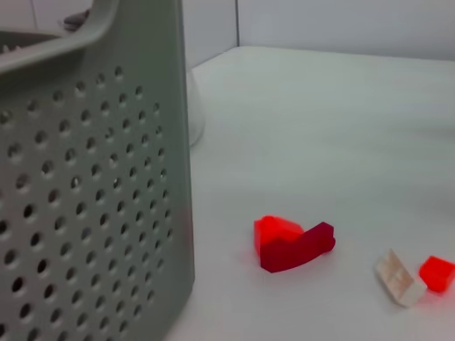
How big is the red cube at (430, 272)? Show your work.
Actual size ~ 1.9 cm
Endpoints: (419, 268), (452, 281)
Apparent size = sqrt((452 - 419)**2 + (281 - 268)**2) = 35 px
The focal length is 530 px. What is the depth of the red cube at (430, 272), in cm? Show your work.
Depth = focal length * actual size / apparent size = 530 * 1.9 / 35 = 28.8 cm
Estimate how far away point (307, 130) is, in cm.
51.7
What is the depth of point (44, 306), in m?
0.18
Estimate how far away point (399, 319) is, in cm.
27.9
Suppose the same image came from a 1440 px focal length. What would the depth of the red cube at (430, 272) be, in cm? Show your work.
Depth = focal length * actual size / apparent size = 1440 * 1.9 / 35 = 78.2 cm
